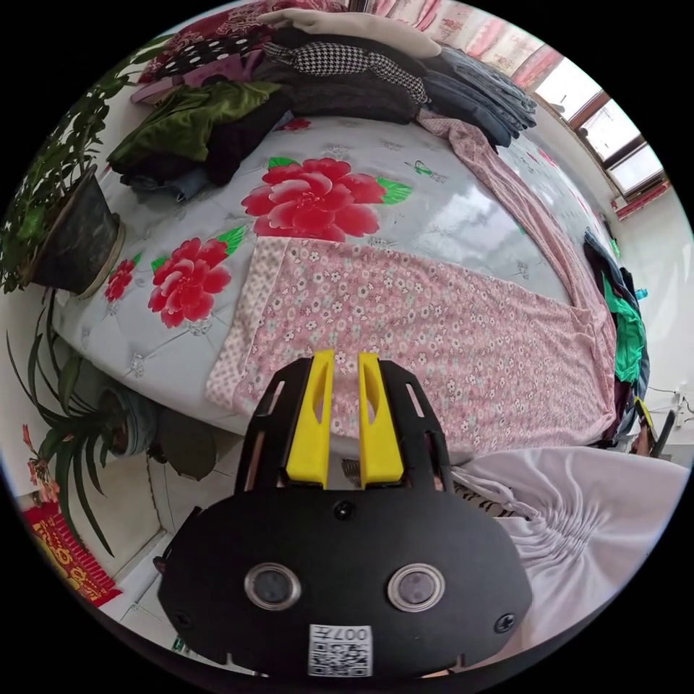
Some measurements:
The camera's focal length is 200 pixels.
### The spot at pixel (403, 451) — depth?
2.7 inches

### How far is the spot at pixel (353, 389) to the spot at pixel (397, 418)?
4.9 inches

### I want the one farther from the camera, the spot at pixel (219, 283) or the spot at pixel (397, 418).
the spot at pixel (219, 283)

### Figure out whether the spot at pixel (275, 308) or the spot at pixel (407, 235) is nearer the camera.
the spot at pixel (275, 308)

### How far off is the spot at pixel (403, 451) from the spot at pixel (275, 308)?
7.2 inches

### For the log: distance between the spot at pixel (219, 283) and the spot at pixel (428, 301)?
9.5 inches

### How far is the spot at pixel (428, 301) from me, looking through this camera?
8.8 inches

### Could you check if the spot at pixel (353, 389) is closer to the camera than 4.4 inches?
no

